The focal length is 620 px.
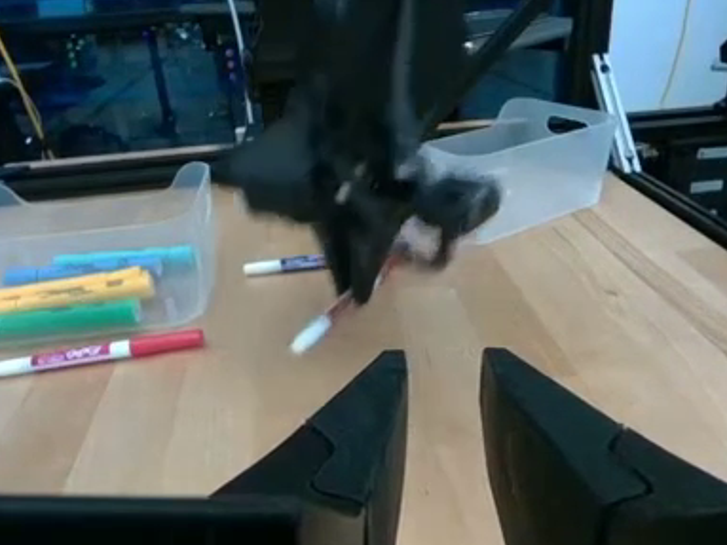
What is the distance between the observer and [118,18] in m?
3.012

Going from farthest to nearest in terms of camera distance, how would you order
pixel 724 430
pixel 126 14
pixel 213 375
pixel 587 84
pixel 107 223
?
pixel 126 14, pixel 587 84, pixel 107 223, pixel 213 375, pixel 724 430

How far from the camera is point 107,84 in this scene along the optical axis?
10.348ft

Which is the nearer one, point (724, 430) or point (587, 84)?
point (724, 430)

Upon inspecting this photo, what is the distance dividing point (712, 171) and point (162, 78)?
2.898 metres

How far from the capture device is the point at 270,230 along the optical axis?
595 mm

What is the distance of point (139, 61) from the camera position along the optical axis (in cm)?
310.8

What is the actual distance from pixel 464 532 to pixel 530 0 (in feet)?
1.986

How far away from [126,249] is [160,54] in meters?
3.001

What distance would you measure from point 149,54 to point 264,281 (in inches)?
117.30

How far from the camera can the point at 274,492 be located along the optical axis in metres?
0.059

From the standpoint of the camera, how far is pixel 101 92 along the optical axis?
3.168m

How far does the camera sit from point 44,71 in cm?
308.5

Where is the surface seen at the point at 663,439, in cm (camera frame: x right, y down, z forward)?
(15.7, 8.7, 31.3)

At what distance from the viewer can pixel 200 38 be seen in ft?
9.990

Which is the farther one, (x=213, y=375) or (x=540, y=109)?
(x=540, y=109)

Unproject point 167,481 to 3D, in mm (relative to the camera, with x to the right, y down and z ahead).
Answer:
(-98, 105, 314)

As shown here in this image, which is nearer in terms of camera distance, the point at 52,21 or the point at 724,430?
the point at 724,430

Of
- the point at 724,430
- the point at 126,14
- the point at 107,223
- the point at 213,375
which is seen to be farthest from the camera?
the point at 126,14

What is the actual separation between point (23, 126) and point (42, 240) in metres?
2.026

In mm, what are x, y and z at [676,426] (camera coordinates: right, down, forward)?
(168, 82, 321)

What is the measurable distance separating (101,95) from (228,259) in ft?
9.950

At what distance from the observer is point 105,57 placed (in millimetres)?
3101
